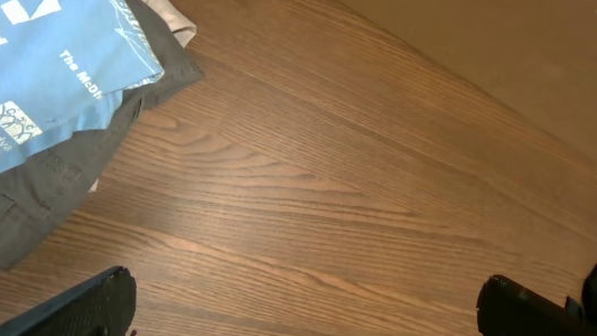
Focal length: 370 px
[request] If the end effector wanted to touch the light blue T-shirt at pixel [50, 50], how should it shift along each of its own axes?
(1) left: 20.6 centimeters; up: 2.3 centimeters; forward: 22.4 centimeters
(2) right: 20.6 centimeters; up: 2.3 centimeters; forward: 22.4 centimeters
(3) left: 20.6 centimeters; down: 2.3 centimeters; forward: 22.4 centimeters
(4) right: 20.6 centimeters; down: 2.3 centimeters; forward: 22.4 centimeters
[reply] 1
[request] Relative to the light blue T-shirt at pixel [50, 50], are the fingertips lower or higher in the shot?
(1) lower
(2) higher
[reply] 1
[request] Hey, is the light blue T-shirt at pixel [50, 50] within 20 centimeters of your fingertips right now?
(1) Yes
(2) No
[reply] 2
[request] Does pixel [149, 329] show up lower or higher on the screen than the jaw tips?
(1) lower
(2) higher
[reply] 1
